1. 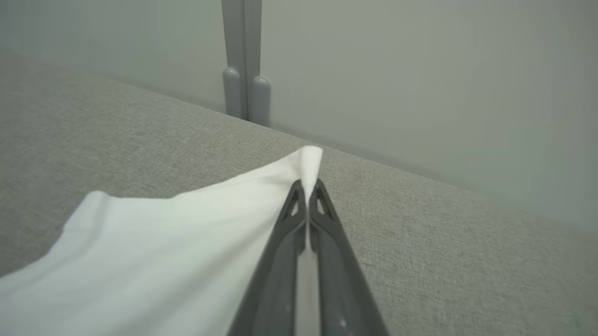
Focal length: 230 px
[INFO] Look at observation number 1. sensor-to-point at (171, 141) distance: 0.204 m
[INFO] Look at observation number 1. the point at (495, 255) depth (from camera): 0.188 m
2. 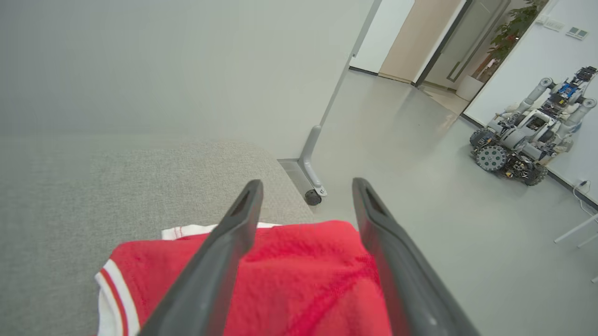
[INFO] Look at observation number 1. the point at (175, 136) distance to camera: 0.210 m
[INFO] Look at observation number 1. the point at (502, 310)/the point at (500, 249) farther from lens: The point at (500, 249)
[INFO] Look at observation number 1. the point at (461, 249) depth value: 0.185 m
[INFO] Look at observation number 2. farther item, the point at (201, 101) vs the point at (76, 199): The point at (201, 101)
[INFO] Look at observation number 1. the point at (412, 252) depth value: 0.174 m
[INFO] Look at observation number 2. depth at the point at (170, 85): 0.561 m
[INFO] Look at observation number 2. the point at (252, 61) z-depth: 0.611 m
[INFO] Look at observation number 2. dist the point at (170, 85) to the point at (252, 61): 0.216 m
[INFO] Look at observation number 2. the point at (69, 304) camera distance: 0.160 m
